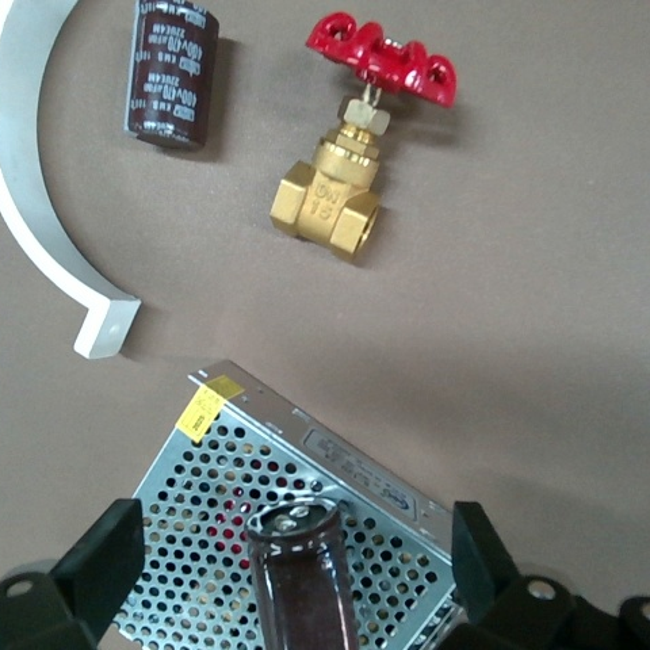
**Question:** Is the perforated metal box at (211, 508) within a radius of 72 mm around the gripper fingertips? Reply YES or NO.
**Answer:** YES.

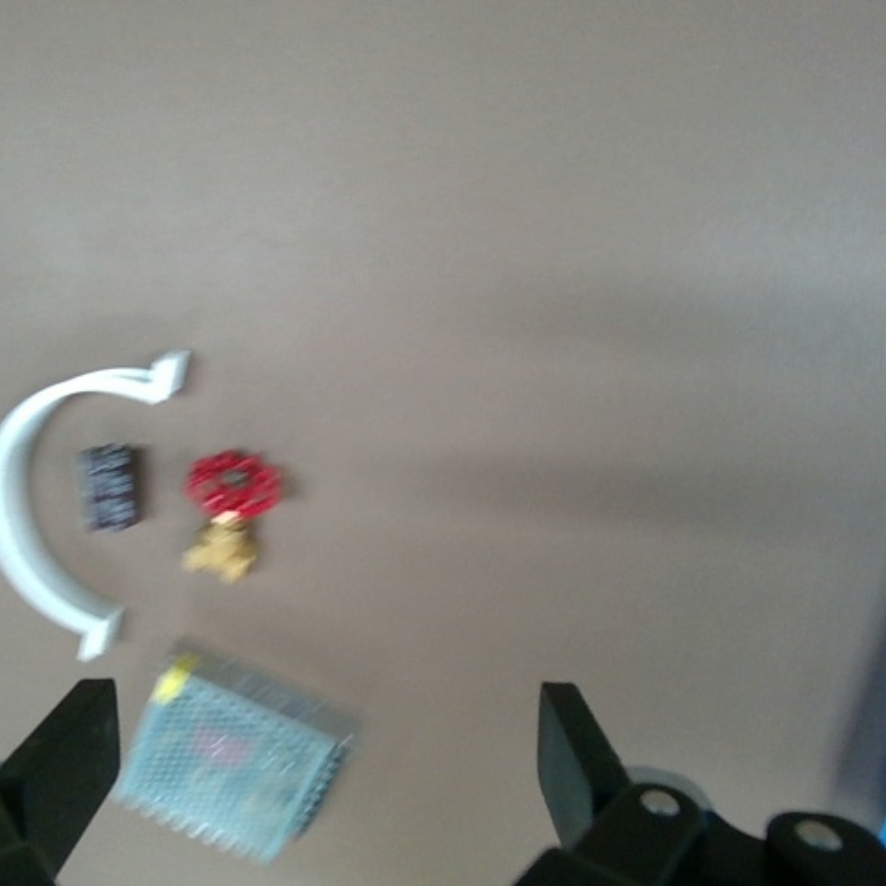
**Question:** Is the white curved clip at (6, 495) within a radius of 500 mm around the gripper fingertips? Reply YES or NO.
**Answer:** YES.

